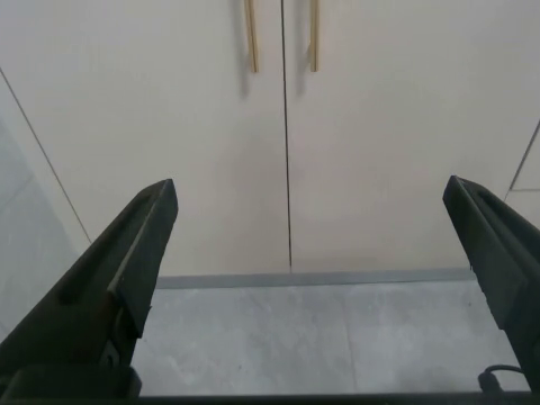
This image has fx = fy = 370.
Question: Now find how far pixel <71, 180> is from pixel <304, 43>.
a. 0.804 meters
b. 0.458 meters
Answer: b

Question: Pixel <459, 88> is less than 0.77 meters from camera, true?
a. No
b. Yes
Answer: b

Question: Distance of pixel <304, 43> from the lens?
a. 0.316 meters
b. 0.503 meters
Answer: b

Question: From where this photo was taken, how far away is pixel <392, 149>?
a. 0.605 meters
b. 0.143 meters
c. 0.294 meters
d. 0.070 meters
Answer: a

